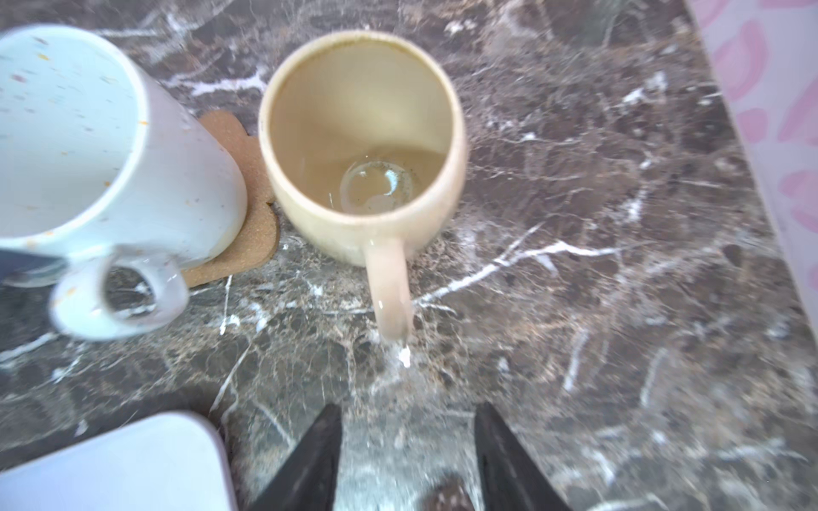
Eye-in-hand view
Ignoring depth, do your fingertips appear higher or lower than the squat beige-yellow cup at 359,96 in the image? In the image, the fingertips appear lower than the squat beige-yellow cup at 359,96.
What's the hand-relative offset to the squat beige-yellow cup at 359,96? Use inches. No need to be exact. Shift 1 inch left, 4 inches up and 4 inches forward.
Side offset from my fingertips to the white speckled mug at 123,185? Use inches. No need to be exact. For the white speckled mug at 123,185: 4 inches left.
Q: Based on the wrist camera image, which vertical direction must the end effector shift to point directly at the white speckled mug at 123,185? Move up in the image.
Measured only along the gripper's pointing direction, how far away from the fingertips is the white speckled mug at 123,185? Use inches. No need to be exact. About 2 inches along the axis.
